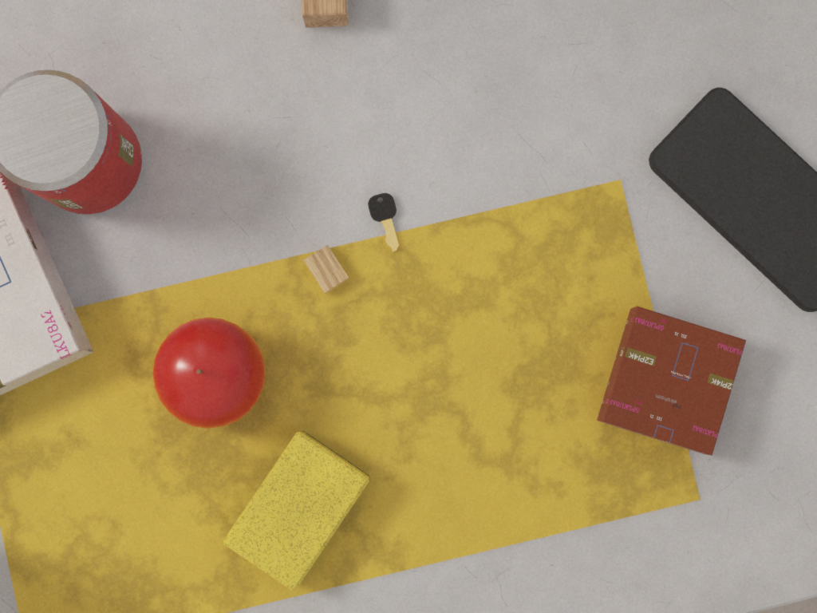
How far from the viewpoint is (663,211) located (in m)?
0.89

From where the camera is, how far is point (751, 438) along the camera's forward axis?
87.7cm

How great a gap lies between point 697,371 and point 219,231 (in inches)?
13.13

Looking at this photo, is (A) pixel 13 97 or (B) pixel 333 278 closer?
(A) pixel 13 97

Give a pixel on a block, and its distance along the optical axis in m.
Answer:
(326,269), 0.874 m

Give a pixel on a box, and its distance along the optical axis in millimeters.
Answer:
(671, 380), 851 millimeters

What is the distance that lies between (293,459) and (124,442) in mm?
119

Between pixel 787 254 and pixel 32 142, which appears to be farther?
pixel 787 254

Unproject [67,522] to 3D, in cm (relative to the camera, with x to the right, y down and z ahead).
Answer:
(-22.9, 14.5, 87.2)

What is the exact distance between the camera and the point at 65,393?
0.88 metres

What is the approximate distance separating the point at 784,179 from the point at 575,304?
165mm

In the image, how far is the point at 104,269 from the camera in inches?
34.84

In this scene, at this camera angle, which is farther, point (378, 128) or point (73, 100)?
point (378, 128)

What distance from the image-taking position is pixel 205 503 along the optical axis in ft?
2.86

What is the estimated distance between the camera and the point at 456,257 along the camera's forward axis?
2.901ft

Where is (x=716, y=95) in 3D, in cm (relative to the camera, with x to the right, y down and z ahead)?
(21.0, -14.4, 88.4)

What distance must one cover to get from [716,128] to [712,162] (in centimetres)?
2.4

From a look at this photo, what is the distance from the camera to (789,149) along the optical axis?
0.88 metres

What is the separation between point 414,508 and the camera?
87.3 centimetres
